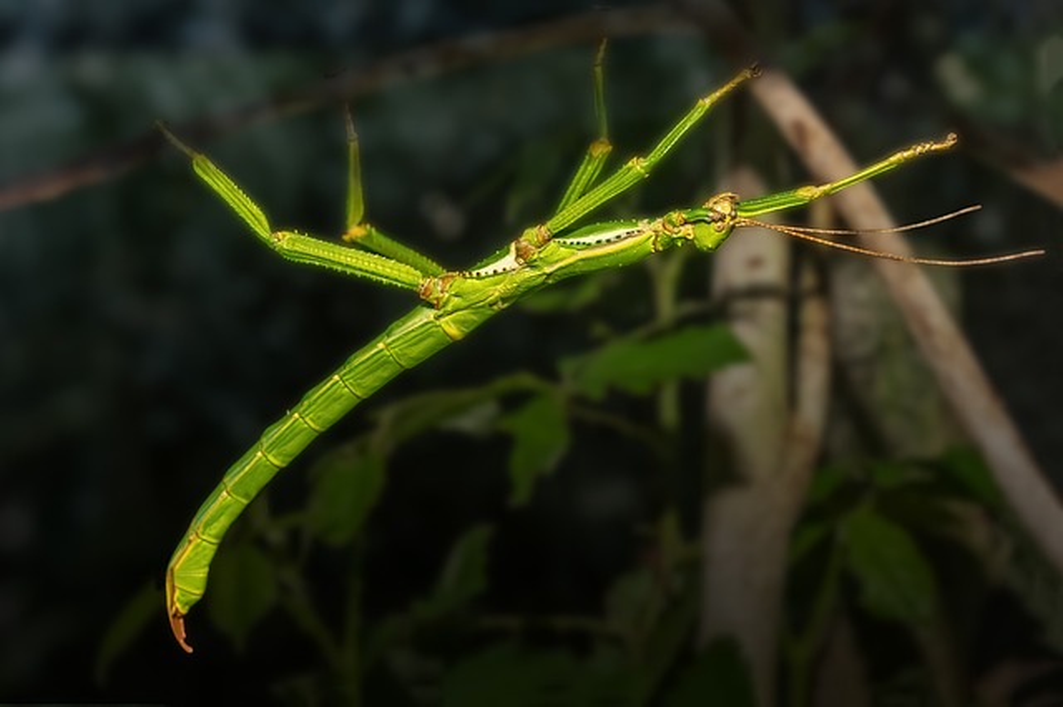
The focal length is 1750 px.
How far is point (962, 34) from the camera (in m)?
0.354
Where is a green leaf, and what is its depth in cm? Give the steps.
Pixel: (653, 360)
Edge pixels: (567, 377), (739, 342)
Apparent size = √((739 - 567)² + (377 - 342)²) = 176 px
Actual size ≈ 2.9 cm
Distance = focal length × actual size / apparent size = 1750 × 2.9 / 176 = 28.8 cm
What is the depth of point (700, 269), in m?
0.338
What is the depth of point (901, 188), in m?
0.336
